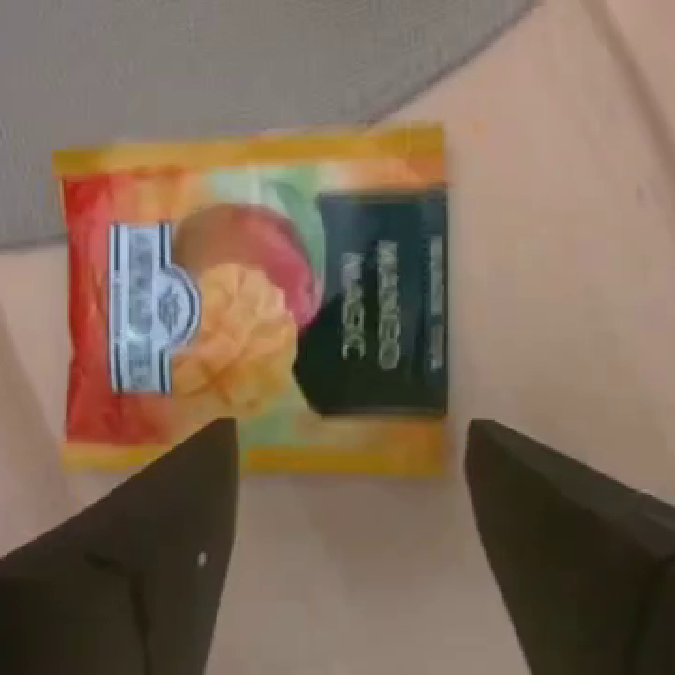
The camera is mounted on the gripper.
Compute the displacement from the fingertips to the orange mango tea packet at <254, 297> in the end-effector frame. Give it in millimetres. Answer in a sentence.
I can touch the orange mango tea packet at <254, 297> with my fingertips by moving 20mm to the left, 23mm up and 16mm forward.

